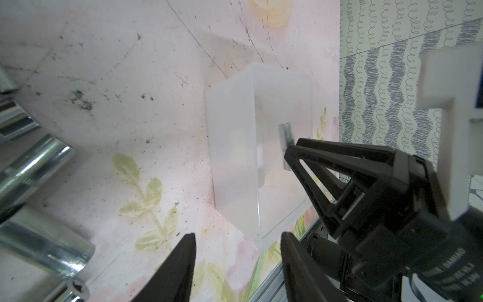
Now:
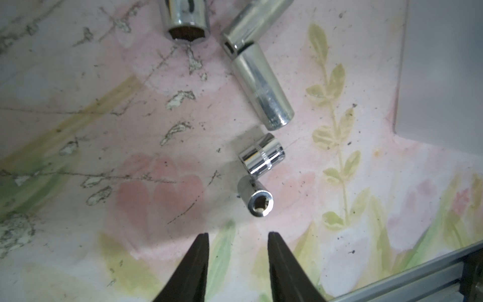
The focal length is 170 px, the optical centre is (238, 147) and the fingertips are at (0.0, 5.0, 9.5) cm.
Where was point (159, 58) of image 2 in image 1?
out of view
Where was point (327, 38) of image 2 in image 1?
[137, 161]
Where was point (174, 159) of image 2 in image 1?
out of view
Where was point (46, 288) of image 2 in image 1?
out of view
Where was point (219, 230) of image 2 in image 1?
out of view
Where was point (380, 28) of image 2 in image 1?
[188, 142]
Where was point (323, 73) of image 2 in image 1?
[137, 190]
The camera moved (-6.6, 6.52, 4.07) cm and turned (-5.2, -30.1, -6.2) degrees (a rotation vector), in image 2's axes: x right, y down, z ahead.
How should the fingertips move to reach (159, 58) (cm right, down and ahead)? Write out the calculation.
Match in image 1: out of view, so can't triangulate
Depth ≈ 9.8 cm
Right of the camera ≈ -4.5 cm
Down from the camera ≈ -4.8 cm
From the fingertips = (right, down, depth) - fingertips = (-4.5, -4.8, 9.8) - (0.0, 5.0, 9.5) = (-4.5, -9.8, 0.3) cm
Is that point where the fingertips would close? no
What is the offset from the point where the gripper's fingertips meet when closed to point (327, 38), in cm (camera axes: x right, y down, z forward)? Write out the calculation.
Match in image 1: (137, 161)
Lens distortion: small
Corrected for the turn = (137, 161) rotated by (5.2, 30.1, 6.2) degrees = (236, 139)
Parallax in y = 139 - 38 = 101 px
Pixels from centre = 139 - 147 = -8 px
Depth = (focal length × move down - pixels from centre × move ahead) / parallax = (170 × 6.52 - (-8) × 4.07) / 101 = (1108.4 - (-32.56)) / 101 = 1140.96 / 101 = 11.3 cm
Right of the camera ≈ 6.0 cm
Down from the camera ≈ -6.8 cm
From the fingertips = (right, down, depth) - fingertips = (6.0, -6.8, 11.3) - (0.0, 5.0, 9.5) = (6.0, -11.8, 1.8) cm
Is that point where the fingertips would close? no
